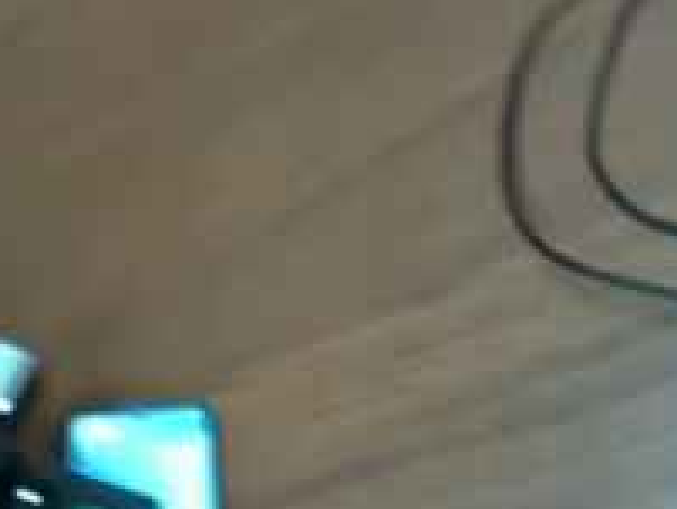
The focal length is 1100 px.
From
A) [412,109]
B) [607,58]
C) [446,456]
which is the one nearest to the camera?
[446,456]

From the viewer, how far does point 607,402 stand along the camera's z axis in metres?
0.482

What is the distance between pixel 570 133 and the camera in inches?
21.85

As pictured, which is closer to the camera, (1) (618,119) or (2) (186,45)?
(1) (618,119)

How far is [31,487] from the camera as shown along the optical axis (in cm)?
54.9

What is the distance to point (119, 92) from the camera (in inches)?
30.32

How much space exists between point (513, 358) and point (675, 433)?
0.290 ft

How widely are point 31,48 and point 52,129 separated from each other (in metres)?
0.090

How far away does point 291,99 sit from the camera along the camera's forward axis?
0.674 meters

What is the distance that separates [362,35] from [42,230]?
0.259 m

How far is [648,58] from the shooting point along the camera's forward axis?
54.9cm

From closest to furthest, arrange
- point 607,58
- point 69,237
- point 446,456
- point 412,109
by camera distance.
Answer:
point 446,456, point 607,58, point 412,109, point 69,237

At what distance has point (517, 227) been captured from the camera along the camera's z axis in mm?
549

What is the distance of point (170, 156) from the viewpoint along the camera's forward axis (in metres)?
0.714

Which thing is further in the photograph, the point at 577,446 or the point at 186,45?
the point at 186,45

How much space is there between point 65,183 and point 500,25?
323mm

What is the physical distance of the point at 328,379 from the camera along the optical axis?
0.573m

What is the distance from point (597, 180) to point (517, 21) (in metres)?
0.116

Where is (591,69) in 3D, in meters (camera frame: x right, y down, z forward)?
(0.129, -0.093, 0.565)

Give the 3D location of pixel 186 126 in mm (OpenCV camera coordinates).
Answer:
(-96, -80, 717)

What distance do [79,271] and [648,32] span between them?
38.0 centimetres

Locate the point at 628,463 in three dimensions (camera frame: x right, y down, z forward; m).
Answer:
(0.127, 0.091, 0.465)

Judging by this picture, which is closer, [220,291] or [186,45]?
[220,291]
